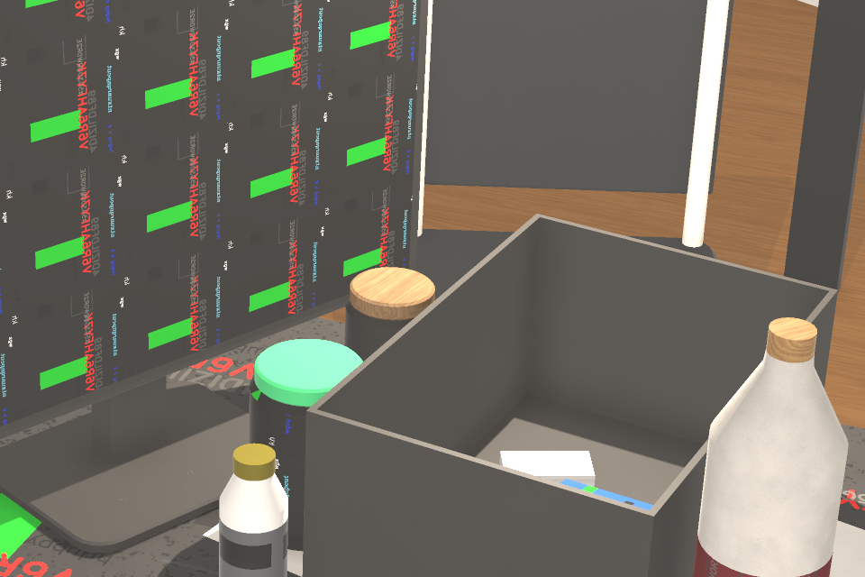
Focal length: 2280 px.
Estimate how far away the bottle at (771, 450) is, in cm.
141.1
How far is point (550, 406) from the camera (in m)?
1.94
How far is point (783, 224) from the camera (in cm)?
424.3
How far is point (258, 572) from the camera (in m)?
1.63
